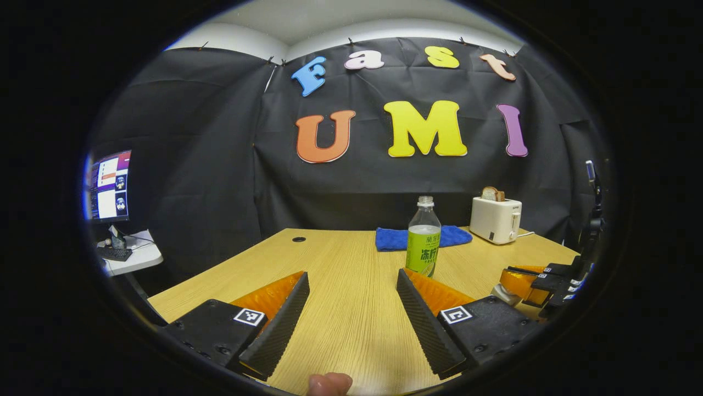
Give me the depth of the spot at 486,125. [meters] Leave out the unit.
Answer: 0.528
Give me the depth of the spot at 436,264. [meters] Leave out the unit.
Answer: 0.357
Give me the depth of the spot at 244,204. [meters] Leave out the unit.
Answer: 0.697
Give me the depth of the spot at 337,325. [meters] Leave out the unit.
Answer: 0.194
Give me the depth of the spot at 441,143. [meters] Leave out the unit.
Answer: 0.592
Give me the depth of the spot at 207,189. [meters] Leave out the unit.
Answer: 0.568
